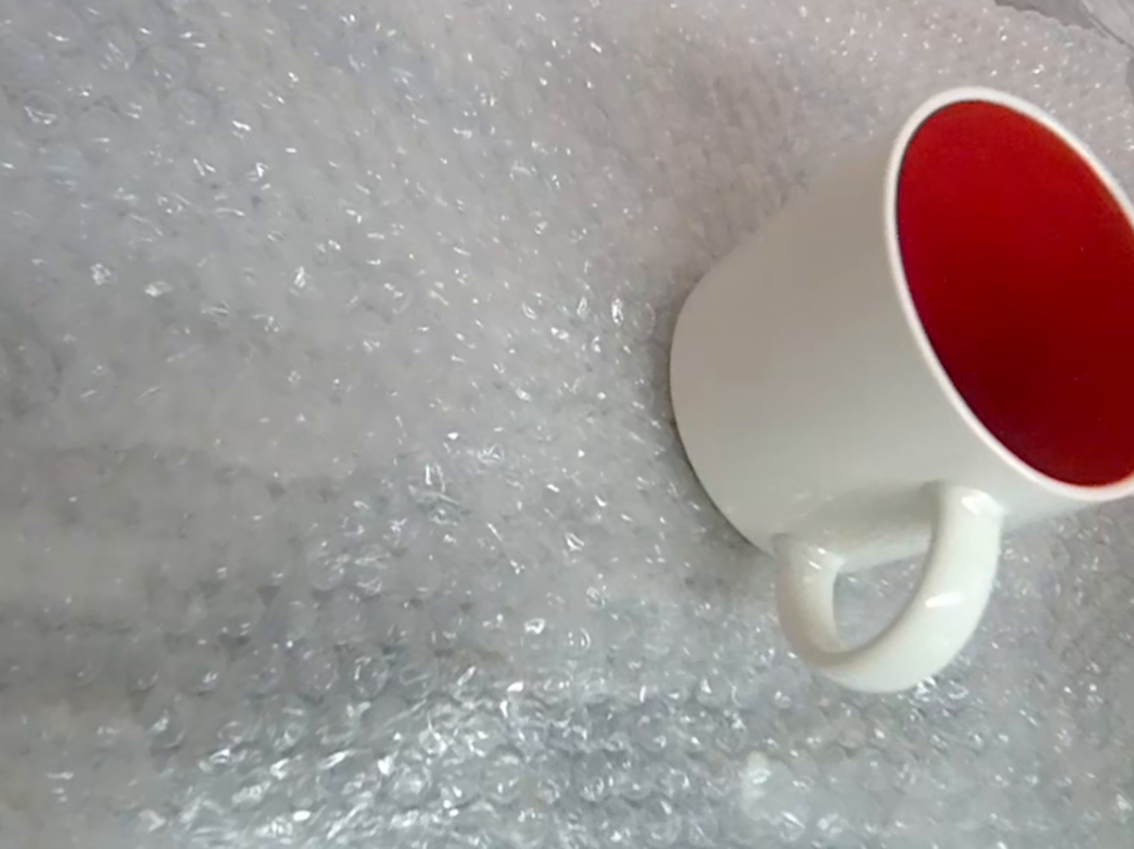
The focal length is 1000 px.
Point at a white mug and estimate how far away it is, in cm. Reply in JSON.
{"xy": [845, 399], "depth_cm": 20.9}
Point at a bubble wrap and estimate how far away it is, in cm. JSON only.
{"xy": [268, 642], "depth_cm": 19.4}
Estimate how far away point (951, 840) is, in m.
0.248
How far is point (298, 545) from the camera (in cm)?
20.1
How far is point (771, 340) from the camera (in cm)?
22.4
